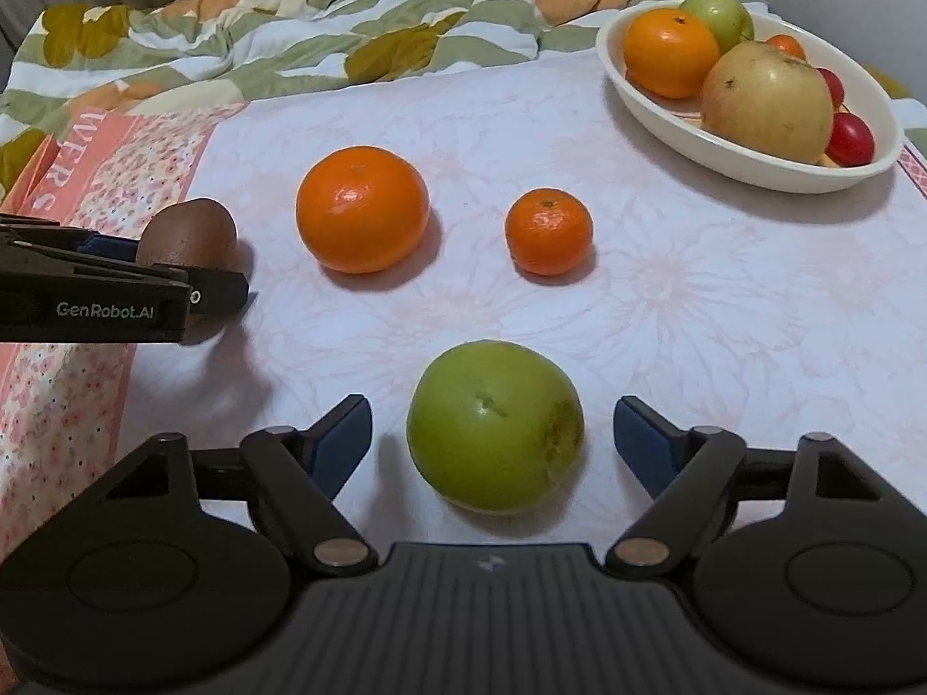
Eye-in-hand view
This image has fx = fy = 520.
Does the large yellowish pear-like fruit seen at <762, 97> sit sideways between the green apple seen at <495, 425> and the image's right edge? yes
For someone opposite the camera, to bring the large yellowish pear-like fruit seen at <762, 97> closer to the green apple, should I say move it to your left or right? right
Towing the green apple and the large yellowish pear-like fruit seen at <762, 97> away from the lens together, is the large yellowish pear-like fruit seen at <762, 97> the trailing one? no
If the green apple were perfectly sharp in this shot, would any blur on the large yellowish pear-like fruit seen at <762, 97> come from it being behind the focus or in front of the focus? behind the focus
